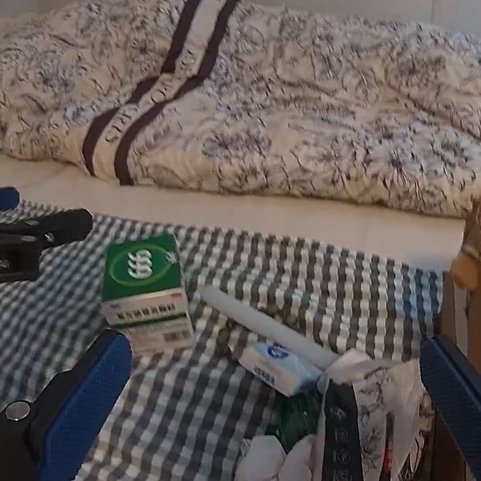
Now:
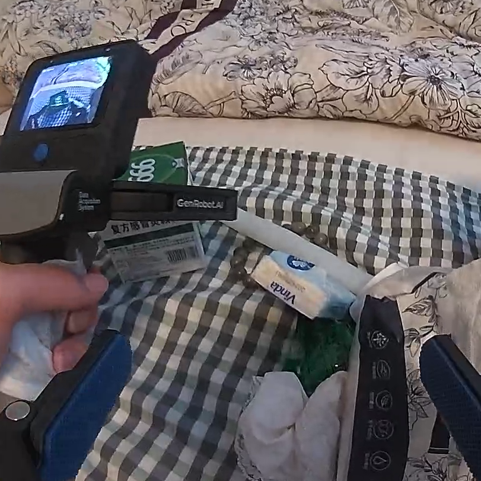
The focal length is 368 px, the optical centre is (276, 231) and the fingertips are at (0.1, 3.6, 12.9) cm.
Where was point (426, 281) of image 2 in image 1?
[374, 372]
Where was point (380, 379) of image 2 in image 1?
[340, 441]
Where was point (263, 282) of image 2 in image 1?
[247, 366]
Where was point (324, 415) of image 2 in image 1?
[299, 467]
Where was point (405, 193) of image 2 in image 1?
[365, 277]
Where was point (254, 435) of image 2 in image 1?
out of view
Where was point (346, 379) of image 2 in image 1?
[314, 440]
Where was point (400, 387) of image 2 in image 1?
[355, 447]
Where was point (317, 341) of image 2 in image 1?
[291, 410]
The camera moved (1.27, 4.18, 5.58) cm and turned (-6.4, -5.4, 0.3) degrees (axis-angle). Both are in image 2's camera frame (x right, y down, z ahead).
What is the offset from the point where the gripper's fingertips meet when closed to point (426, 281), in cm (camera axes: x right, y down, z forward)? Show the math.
Same point in image 1: (374, 372)
Lens distortion: too large to triangulate
Estimated depth ≈ 16.4 cm
Right of the camera ≈ 7.2 cm
Down from the camera ≈ 2.4 cm
From the fingertips = (right, down, depth) − fingertips = (7.2, 2.4, 16.4) − (0.1, 3.6, 12.9) = (7.1, -1.2, 3.5) cm
Between the fingers? no
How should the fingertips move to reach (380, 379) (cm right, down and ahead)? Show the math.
Same point in image 1: (340, 441)
Lens distortion: too large to triangulate
Estimated depth ≈ 16.0 cm
Right of the camera ≈ 4.9 cm
Down from the camera ≈ 7.1 cm
From the fingertips = (right, down, depth) − fingertips = (4.9, 7.1, 16.0) − (0.1, 3.6, 12.9) = (4.8, 3.5, 3.1) cm
Between the fingers? no
